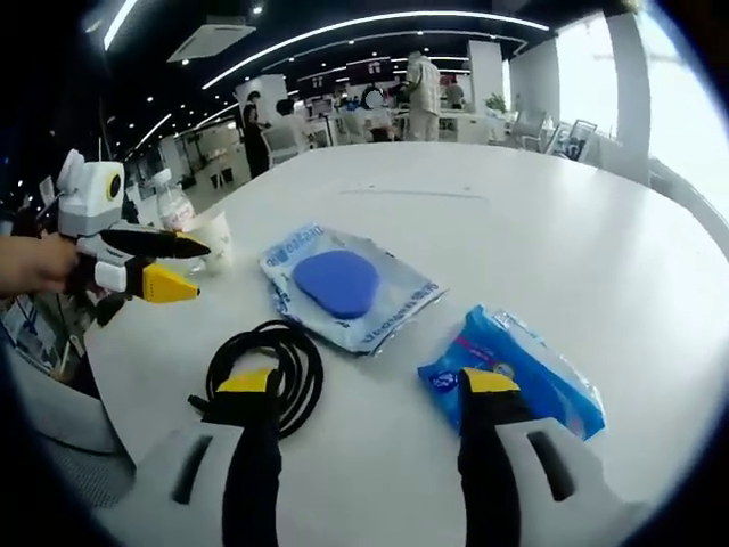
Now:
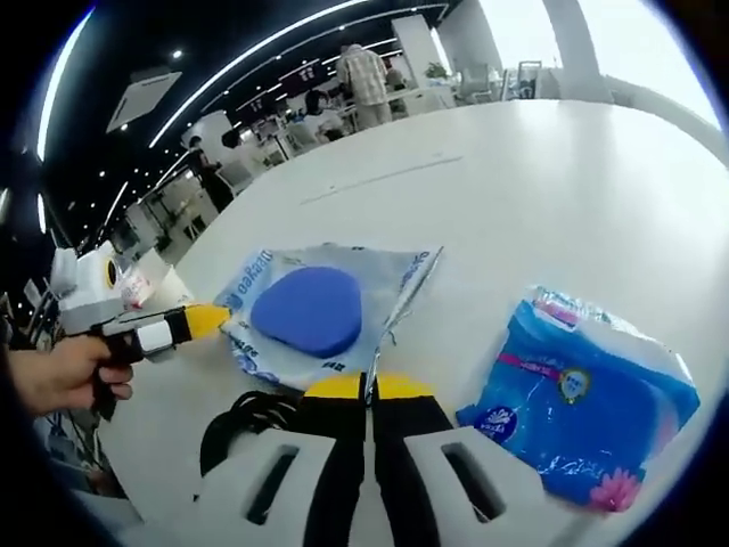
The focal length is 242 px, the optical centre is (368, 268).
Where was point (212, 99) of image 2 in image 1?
[275, 62]
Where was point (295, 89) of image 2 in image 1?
[358, 78]
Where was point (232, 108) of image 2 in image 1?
[294, 77]
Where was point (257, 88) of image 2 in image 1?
[322, 65]
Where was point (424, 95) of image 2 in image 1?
[477, 122]
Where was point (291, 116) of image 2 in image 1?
[345, 101]
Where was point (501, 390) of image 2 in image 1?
[452, 361]
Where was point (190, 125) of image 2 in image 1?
[248, 80]
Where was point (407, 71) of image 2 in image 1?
[469, 93]
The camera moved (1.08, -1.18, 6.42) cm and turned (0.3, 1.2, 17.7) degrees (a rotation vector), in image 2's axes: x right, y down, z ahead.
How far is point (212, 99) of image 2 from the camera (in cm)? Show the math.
In image 1: (275, 62)
Lens distortion: too large to triangulate
Depth by eye ≈ 349.9 cm
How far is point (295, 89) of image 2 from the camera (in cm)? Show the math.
In image 1: (358, 78)
Lens distortion: too large to triangulate
Depth by eye ≈ 237.3 cm
